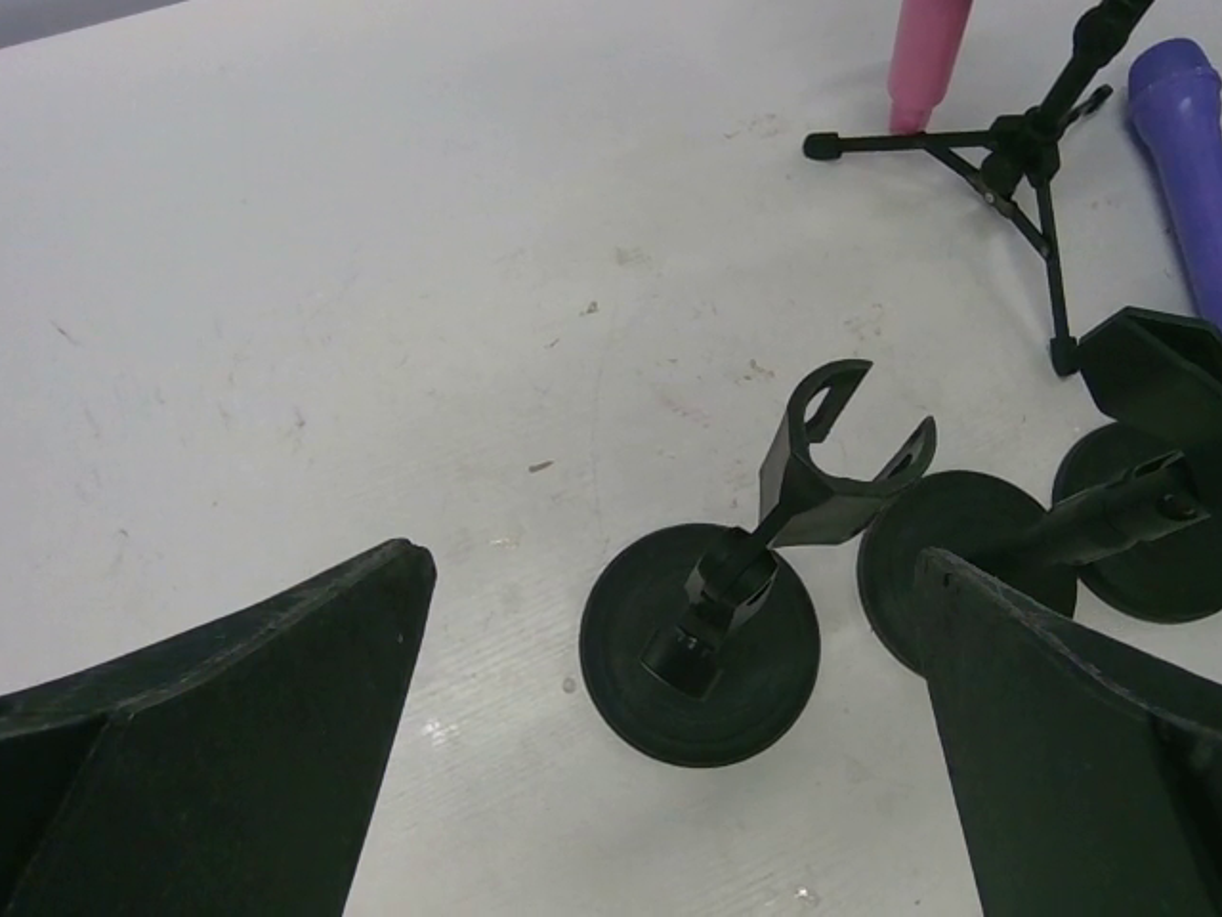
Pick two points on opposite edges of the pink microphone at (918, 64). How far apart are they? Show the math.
True span ≈ 3.1 cm
Edges: (892, 60), (952, 70)
Span in the image = √((952 − 892)² + (70 − 60)²) = 61 px
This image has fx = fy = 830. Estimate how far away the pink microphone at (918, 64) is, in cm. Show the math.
Distance = focal length × true span ÷ span in the image = 830 × 3.1 ÷ 61 = 42.2 cm
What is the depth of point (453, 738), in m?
0.384
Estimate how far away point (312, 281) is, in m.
0.444
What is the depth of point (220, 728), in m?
0.086
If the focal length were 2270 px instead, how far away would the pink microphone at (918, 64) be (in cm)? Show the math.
Distance = focal length × true span ÷ span in the image = 2270 × 3.1 ÷ 61 = 115.4 cm
